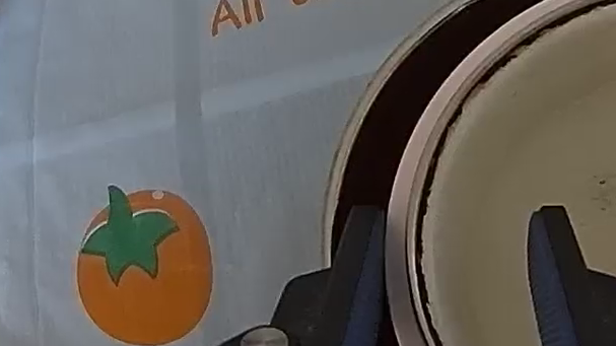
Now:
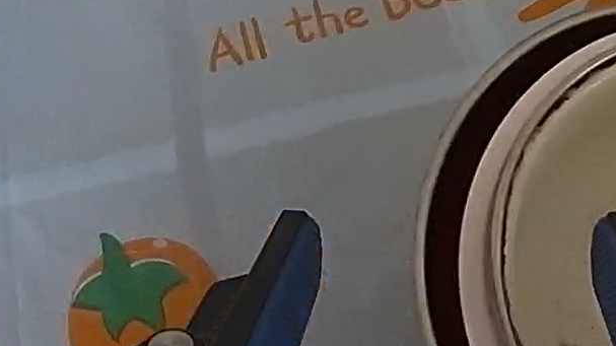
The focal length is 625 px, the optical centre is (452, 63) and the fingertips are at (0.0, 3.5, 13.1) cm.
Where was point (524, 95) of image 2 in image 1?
[472, 52]
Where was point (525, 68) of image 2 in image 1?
[473, 21]
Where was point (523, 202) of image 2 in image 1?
[454, 164]
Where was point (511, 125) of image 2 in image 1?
[453, 83]
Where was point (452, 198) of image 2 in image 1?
[384, 162]
